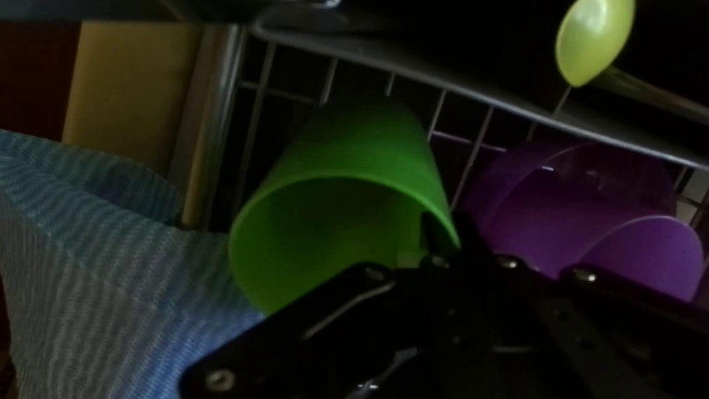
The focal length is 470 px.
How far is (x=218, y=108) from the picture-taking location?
155 millimetres

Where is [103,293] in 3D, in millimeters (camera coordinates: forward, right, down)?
(173, -92, 34)

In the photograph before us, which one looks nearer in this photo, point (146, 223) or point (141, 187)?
point (146, 223)

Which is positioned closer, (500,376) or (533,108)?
(500,376)

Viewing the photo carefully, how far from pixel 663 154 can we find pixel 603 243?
2.88 inches

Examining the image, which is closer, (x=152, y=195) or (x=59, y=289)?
(x=59, y=289)

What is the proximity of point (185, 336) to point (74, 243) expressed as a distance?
5.3 cm

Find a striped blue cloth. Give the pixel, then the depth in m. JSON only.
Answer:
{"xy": [118, 281], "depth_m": 0.170}

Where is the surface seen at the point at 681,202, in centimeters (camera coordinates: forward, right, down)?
(32.4, 22.6, 0.2)

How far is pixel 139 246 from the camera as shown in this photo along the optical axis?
167 mm

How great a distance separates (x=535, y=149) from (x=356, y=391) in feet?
0.573

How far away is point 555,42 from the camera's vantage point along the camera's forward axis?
0.139 meters

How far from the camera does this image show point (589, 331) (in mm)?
93

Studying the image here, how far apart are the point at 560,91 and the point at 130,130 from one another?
0.724ft

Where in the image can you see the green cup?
(361,147)

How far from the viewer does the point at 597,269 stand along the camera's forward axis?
0.397ft

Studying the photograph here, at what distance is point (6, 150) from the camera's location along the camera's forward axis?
8.34 inches

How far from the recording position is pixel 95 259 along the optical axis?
17.1cm

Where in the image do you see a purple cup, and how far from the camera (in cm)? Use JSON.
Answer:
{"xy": [560, 216], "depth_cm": 21.5}

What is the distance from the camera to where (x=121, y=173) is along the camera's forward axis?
0.222 meters
